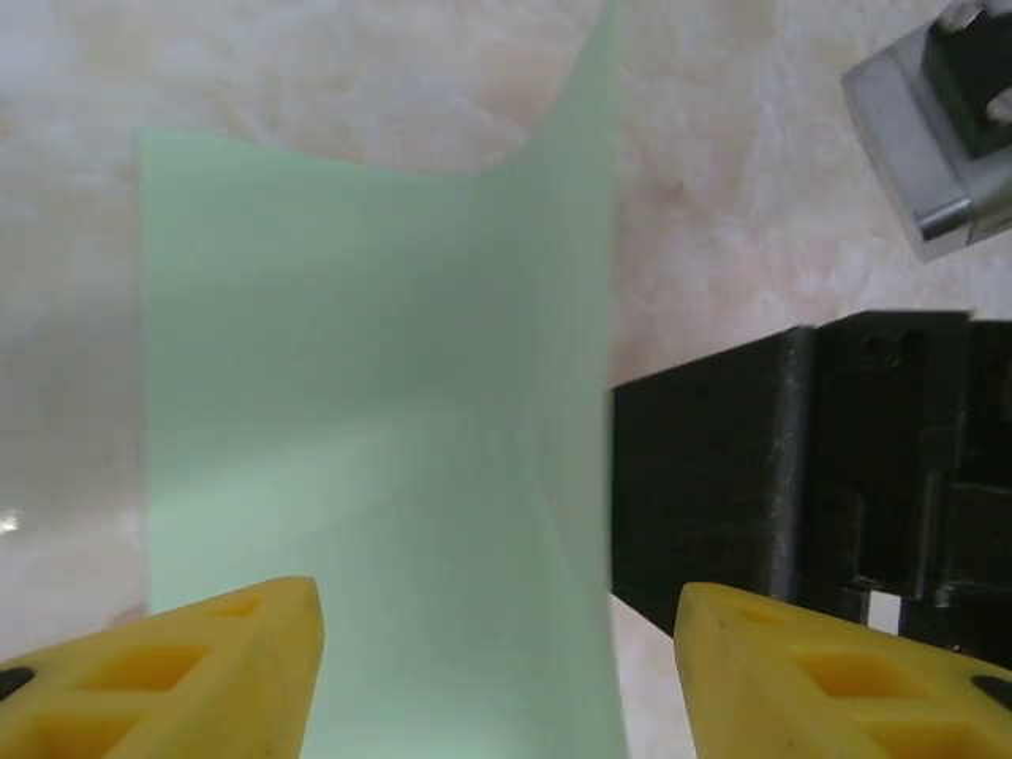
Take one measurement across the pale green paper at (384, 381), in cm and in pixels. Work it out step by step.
Real size ≈ 14.4 cm
Edge pixels: (147, 384), (606, 379)
Apparent size = √((606 − 147)² + (384 − 379)²) = 459 px
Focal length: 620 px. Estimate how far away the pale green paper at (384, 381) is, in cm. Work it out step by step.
Distance from the camera = focal length × real size ÷ apparent size = 620 × 14.4 ÷ 459 = 19.5 cm
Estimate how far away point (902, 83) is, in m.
0.11
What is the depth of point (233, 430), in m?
0.15
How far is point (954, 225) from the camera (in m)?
0.12
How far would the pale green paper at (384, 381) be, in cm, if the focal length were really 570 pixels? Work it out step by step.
Distance from the camera = focal length × real size ÷ apparent size = 570 × 14.4 ÷ 459 = 17.9 cm
